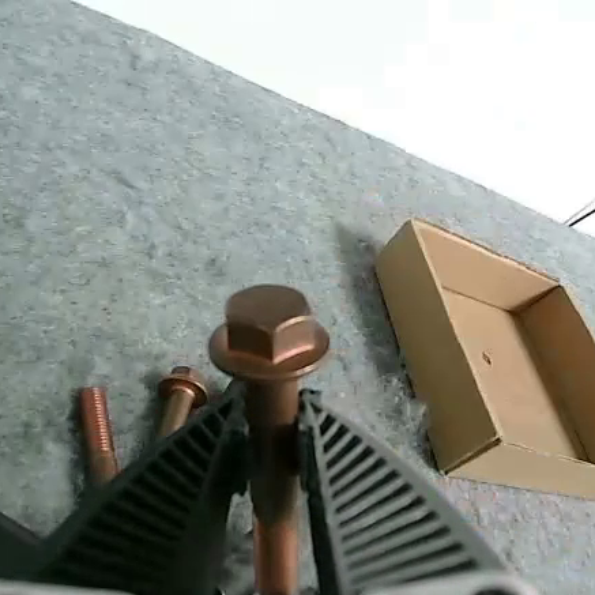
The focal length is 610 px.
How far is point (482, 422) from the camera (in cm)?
29.1
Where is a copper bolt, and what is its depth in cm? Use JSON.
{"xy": [268, 339], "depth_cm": 10.7}
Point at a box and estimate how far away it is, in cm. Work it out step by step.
Pixel: (420, 328)
Endpoints: (416, 219), (570, 495)
Size in pixels = √((570 - 416)² + (495 - 219)²) = 316 px
True size ≈ 18.2 cm
Distance from the camera = focal length · true size / size in pixels = 610 · 18.2 / 316 = 35.1 cm
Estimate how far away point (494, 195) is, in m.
0.655
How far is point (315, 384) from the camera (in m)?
0.294
